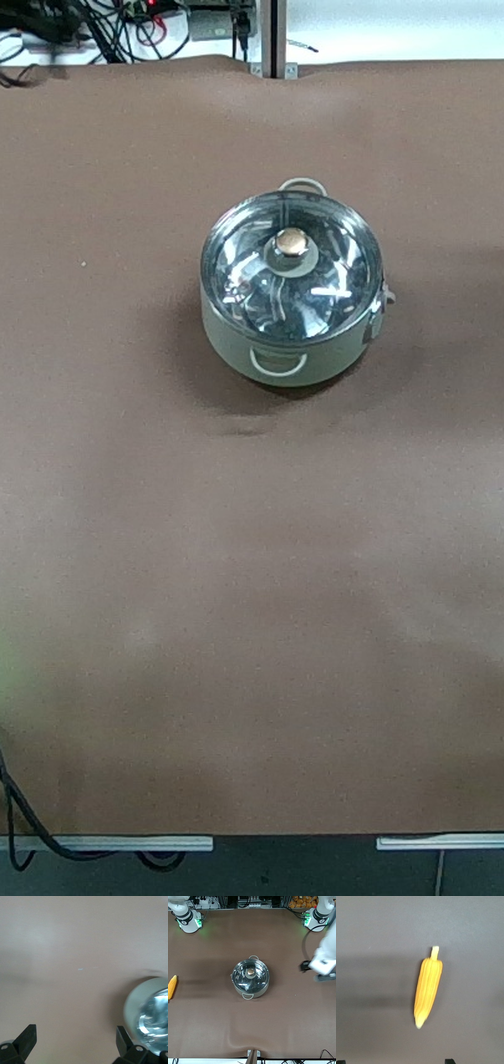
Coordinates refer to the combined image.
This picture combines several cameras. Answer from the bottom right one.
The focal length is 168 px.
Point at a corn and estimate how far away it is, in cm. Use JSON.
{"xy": [428, 991], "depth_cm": 39.1}
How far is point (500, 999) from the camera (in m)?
0.430
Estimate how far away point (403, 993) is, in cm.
44.2
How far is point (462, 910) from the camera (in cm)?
37.1
